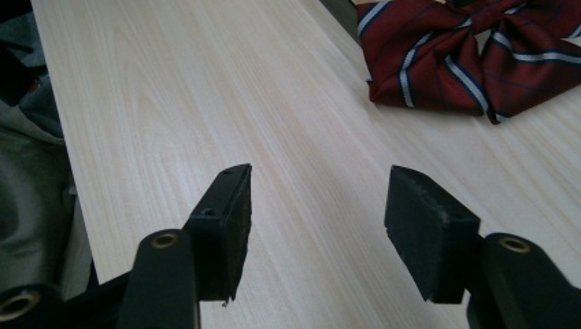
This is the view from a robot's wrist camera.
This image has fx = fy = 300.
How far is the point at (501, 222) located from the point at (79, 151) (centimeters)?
Best guess: 28.9 cm.
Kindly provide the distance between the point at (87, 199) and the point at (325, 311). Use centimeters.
~18.0 cm
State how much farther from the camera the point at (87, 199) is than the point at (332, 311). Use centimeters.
5.0 cm farther.
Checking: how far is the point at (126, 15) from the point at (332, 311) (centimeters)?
The distance is about 29.3 cm.
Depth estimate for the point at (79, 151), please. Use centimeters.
Somewhere near 22.7 cm.
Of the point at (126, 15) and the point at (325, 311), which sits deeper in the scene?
My answer is the point at (126, 15).
